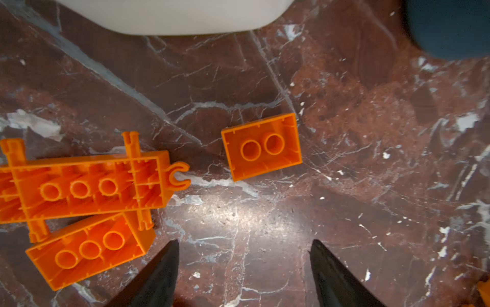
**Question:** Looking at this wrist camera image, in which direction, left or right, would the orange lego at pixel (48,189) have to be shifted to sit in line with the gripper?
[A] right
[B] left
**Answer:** [A]

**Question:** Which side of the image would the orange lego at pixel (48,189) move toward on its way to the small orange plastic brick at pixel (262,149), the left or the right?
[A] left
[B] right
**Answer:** [B]

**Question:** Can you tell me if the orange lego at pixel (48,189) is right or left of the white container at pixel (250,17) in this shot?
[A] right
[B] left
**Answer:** [B]

